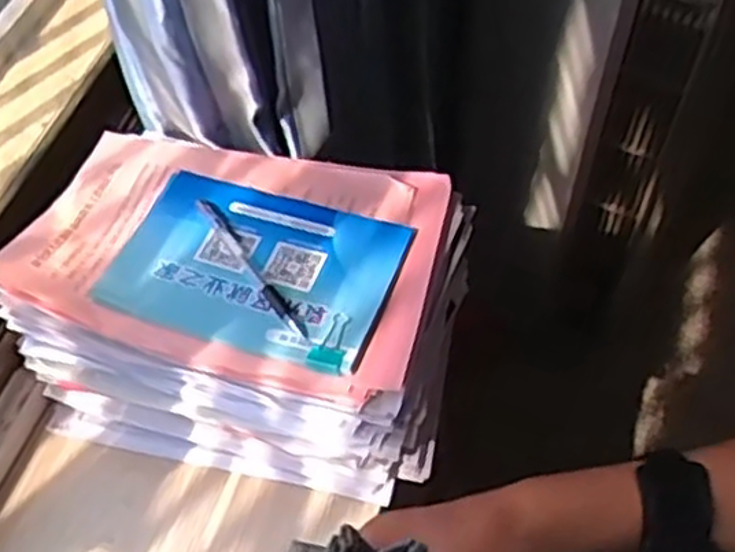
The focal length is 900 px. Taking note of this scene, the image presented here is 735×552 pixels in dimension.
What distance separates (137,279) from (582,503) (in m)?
0.385

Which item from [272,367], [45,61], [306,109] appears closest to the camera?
[272,367]

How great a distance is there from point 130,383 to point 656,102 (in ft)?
2.677

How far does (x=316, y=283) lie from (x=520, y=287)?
4.288 ft

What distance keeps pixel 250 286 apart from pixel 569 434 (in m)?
1.471

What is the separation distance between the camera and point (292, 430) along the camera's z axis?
0.662 m

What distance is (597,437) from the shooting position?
201.7cm

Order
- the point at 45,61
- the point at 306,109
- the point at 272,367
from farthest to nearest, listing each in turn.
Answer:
1. the point at 45,61
2. the point at 306,109
3. the point at 272,367

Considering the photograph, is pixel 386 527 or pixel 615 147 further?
pixel 615 147

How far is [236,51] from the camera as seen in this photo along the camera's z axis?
28.96 inches

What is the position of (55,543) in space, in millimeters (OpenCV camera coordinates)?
(-251, 215, 726)

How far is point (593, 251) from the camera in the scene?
6.252 feet

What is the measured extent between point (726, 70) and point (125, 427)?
1371mm

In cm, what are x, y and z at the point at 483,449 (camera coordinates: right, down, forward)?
(25.7, 38.5, 198.9)

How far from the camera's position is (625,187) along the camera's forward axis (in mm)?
1356

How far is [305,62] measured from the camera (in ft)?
2.614

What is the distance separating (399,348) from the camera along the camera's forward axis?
673 millimetres

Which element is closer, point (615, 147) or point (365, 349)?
point (365, 349)

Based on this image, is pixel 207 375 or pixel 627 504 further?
pixel 207 375

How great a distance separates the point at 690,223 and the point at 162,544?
165.5 cm

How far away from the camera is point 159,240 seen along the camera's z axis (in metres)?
0.727

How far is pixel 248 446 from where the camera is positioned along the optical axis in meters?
0.729

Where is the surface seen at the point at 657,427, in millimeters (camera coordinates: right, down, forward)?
(559, 292, 1726)
